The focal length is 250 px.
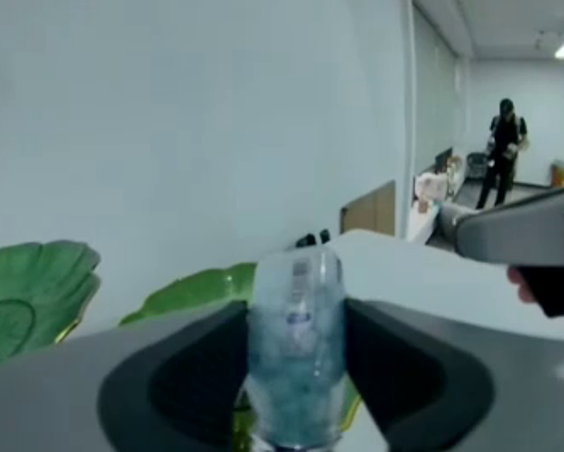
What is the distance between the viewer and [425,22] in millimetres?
2196

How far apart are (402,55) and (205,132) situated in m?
1.509

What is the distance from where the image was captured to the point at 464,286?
0.467 meters

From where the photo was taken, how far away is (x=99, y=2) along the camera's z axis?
30.0cm

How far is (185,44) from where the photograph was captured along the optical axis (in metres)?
0.448

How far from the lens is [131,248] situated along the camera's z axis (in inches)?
19.62

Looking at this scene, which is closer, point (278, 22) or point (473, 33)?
point (278, 22)

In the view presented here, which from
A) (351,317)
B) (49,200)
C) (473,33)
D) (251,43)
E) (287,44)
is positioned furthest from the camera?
(473,33)

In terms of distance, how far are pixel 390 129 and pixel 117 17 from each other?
138.1 centimetres

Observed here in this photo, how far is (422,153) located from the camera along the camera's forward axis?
2.664 meters

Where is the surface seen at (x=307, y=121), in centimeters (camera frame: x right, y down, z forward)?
(8.5, -34.6, 79.2)

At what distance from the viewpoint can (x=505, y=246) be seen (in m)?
0.102

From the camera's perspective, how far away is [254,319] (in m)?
0.099

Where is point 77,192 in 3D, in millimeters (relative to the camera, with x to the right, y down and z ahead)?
(-378, -48, 397)

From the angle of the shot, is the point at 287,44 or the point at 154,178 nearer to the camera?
the point at 154,178

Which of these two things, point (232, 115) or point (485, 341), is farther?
point (232, 115)

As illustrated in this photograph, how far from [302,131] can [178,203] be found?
18.14 inches

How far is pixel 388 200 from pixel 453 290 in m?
1.063

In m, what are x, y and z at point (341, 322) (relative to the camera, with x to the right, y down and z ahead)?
(0.023, 0.038, 0.097)

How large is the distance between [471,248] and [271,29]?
75.3 cm

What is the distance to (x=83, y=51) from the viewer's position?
0.322 m

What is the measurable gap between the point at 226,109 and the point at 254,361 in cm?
59.3

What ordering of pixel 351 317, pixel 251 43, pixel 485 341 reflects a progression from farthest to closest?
pixel 251 43 → pixel 351 317 → pixel 485 341
